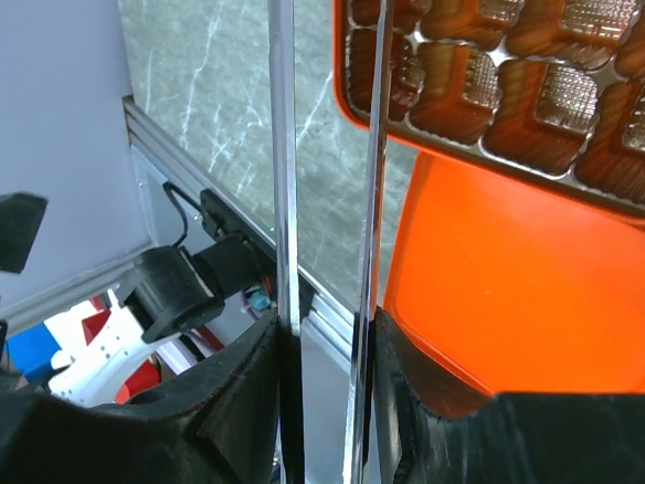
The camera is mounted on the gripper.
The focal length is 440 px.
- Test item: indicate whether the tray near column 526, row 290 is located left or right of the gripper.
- The side of the gripper that the tray near column 526, row 290 is on is the right.
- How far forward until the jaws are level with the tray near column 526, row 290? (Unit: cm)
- The along-axis distance from the fingertips to the tray near column 526, row 290 works out to 8.7 centimetres.
